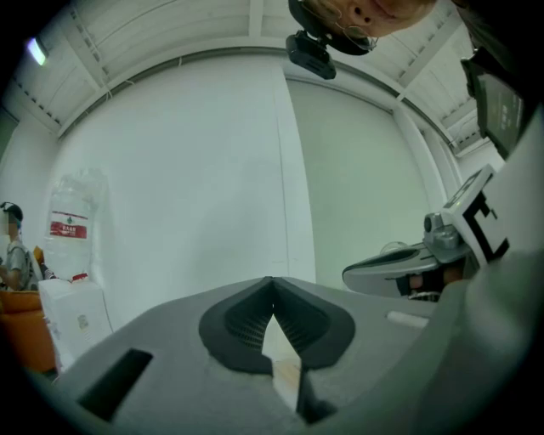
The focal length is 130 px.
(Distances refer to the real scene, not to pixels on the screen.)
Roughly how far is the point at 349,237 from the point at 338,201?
0.21 m

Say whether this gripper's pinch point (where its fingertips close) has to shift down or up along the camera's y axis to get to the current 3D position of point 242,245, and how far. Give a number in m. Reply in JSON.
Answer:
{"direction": "down", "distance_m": 0.042}

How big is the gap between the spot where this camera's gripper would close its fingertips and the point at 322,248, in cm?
58.2

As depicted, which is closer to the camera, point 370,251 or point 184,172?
point 184,172

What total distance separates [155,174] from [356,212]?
105.1cm

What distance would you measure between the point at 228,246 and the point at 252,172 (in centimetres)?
27.8

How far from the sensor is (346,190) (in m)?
0.72

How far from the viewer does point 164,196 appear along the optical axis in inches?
15.98

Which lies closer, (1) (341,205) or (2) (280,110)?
(2) (280,110)

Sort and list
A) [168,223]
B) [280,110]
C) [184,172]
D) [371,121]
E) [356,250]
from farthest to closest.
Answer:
[371,121]
[356,250]
[280,110]
[184,172]
[168,223]

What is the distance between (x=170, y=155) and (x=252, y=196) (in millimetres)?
421

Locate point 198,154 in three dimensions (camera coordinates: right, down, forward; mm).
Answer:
(-302, -257, 454)

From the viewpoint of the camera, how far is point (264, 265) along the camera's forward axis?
400 mm

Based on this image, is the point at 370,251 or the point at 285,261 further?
the point at 370,251

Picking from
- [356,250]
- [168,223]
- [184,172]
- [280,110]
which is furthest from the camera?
[356,250]

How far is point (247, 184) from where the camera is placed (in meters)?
0.45

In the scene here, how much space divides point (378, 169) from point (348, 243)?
684mm

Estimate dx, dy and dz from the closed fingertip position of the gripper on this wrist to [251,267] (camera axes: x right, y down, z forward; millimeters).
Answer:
(-75, 110, 284)

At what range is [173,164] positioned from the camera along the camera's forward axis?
43.5 cm

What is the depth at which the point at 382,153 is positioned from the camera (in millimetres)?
864

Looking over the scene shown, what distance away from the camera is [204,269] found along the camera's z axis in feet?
1.23

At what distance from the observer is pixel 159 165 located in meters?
0.43

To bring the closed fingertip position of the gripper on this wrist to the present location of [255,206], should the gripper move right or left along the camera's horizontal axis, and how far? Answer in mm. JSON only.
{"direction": "left", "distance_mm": 66}

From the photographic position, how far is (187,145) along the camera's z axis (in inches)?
18.02

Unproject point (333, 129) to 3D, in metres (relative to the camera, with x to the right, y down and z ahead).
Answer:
(0.473, -0.673, 0.823)

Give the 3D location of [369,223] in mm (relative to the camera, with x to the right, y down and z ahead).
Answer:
(611, 45, 696)

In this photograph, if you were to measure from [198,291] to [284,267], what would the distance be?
11.86 inches
